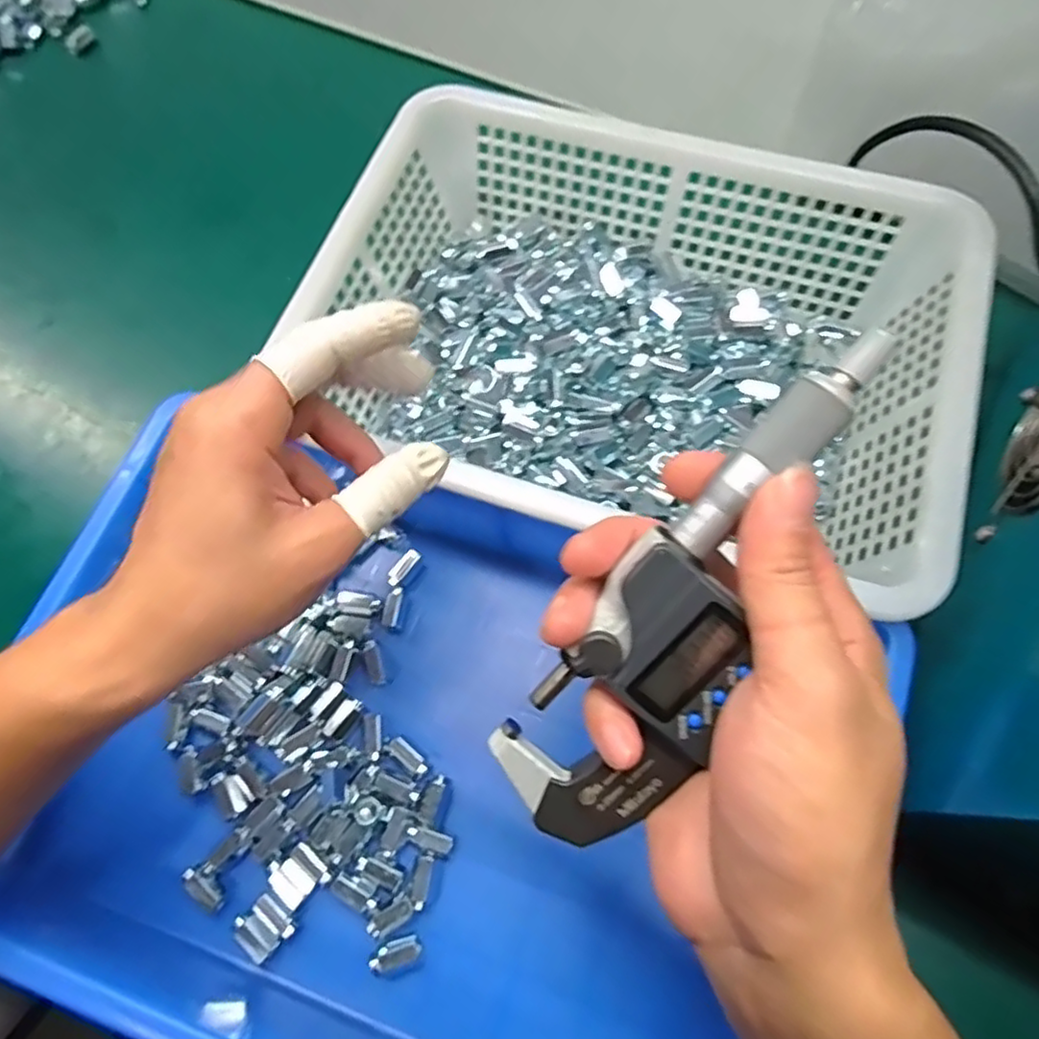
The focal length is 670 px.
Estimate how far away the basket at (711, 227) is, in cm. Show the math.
Edge pixels: (365, 166), (974, 453)
Real size ≈ 36.1 cm
Apparent size = √((974 - 365)² + (453 - 166)²) = 673 px
Distance from the camera = focal length × real size / apparent size = 670 × 36.1 / 673 = 35.9 cm
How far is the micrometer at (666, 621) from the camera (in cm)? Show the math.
Edge pixels: (894, 341), (539, 826)
Real size ≈ 16.5 cm
Apparent size = √((894 - 539)² + (826 - 341)²) = 601 px
Distance from the camera = focal length × real size / apparent size = 670 × 16.5 / 601 = 18.4 cm
